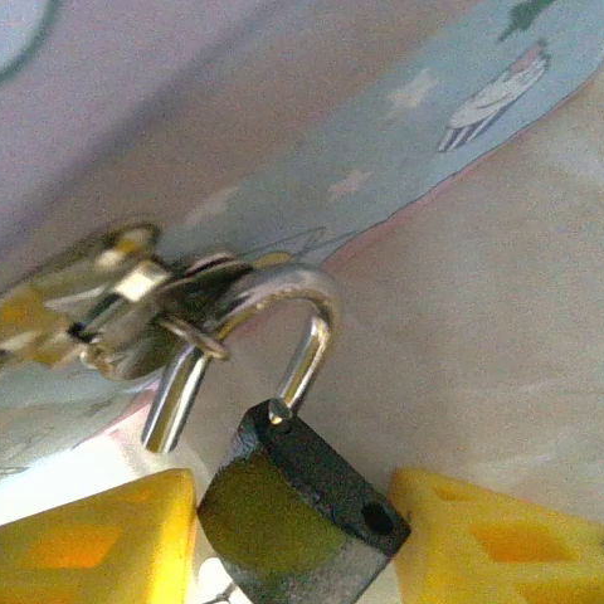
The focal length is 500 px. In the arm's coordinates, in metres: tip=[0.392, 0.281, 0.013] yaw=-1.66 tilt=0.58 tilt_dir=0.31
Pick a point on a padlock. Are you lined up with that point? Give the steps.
Padlock: at (308, 483)
Spot straight below the gripper: (299, 494)
Error right in the picture ≈ 0.006 m
Error up in the picture ≈ 0.008 m
Picture right, in the arm's axes = (cos(yaw), sin(yaw)) = (cos(-1.66), sin(-1.66)) = (-0.089, -0.996)
Picture up, in the arm's axes = (-sin(yaw), cos(yaw)) = (0.996, -0.089)
Move = error right * picture right + error up * picture up = 0.006 * (-0.089, -0.996) + 0.008 * (0.996, -0.089) = (0.007, -0.007) m
Goal = tip + move = (0.392, 0.281) + (0.007, -0.007) = (0.399, 0.274) m
Length of the move = sqrt(0.007^2 + (-0.007)^2) = 0.010 m
Lined up (within 0.02 m)? 0.010 < 0.02, so yes
